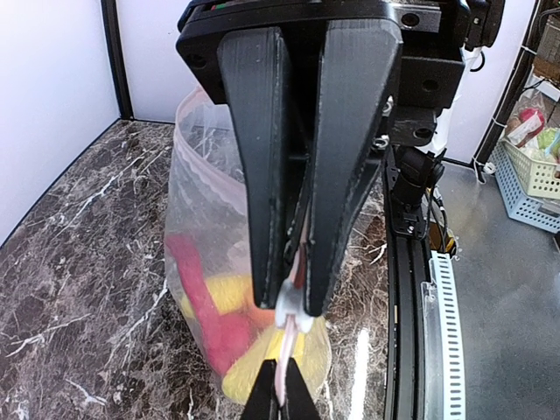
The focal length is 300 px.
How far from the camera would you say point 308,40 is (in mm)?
77

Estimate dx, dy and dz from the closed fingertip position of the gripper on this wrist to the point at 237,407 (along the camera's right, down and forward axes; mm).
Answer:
(-44, 179, 211)

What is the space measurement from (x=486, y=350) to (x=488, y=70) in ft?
1.948

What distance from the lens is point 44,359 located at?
30.3 cm

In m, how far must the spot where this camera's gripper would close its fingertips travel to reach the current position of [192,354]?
0.305

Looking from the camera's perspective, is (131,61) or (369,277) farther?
(131,61)

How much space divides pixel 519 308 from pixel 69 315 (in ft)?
2.470

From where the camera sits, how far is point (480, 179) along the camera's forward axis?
65.2 cm

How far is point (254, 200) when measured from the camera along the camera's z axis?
77 mm

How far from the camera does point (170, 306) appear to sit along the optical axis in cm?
39.1

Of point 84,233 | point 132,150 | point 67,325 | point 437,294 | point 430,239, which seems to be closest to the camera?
point 67,325

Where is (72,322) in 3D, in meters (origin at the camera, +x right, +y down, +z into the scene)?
(-0.293, 0.162, 0.351)

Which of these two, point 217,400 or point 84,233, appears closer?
point 217,400

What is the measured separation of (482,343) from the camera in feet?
1.175

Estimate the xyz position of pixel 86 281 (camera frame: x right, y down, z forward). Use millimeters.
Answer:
(-293, 110, 401)

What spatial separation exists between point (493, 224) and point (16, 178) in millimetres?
1035

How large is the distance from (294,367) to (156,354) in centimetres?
33.3

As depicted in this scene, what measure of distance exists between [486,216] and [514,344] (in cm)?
30.7

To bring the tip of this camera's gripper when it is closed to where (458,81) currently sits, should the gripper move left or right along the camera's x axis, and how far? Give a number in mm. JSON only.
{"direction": "right", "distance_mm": 62}

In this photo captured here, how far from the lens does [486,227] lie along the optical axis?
53.7 centimetres

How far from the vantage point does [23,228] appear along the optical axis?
0.456 metres

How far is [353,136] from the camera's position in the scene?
0.066 m

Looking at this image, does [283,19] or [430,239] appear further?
[430,239]

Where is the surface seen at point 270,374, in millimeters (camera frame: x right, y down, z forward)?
(-1, 47, 79)

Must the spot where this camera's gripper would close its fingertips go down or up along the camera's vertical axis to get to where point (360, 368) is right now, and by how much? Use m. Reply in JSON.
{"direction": "down", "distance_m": 0.150}

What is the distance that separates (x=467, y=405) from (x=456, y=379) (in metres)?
0.045

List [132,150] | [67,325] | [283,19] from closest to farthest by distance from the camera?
[283,19] < [67,325] < [132,150]
